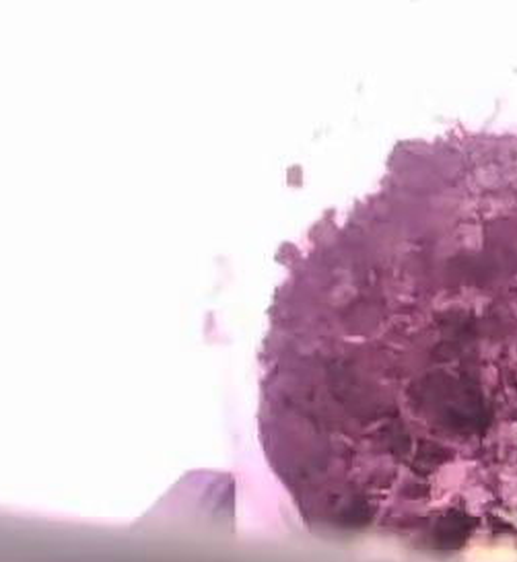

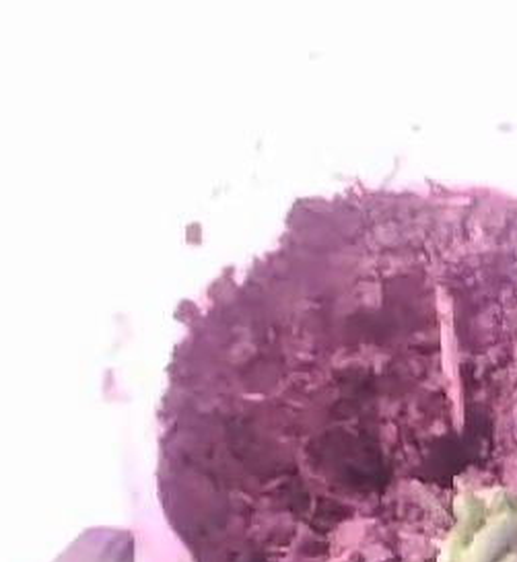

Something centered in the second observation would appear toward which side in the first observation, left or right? Right
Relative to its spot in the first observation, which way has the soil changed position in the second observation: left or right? Left
